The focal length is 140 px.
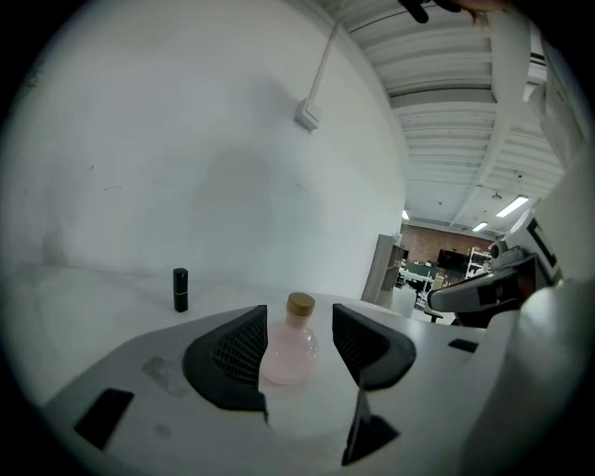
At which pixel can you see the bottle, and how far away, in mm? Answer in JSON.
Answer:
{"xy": [290, 346], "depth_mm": 132}

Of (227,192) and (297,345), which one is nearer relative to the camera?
(297,345)

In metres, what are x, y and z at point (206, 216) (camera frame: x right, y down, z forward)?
(-0.224, -0.052, 0.296)

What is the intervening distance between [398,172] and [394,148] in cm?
27.6

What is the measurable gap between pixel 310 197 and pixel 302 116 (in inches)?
11.02

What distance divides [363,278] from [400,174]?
4.238 feet

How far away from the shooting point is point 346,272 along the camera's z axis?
819mm

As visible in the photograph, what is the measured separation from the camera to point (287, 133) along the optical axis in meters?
0.385

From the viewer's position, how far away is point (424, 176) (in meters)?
2.222

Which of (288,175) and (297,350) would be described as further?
(288,175)

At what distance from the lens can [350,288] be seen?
908 millimetres

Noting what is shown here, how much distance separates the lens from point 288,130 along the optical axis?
38.5cm

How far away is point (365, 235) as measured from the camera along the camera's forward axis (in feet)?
2.975

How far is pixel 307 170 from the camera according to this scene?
47.0 centimetres

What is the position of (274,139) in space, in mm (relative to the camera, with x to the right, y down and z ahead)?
(-78, -293, 365)

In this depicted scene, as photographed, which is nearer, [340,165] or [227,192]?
[227,192]

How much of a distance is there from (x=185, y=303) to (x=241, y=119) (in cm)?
43.6

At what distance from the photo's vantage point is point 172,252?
0.835 ft
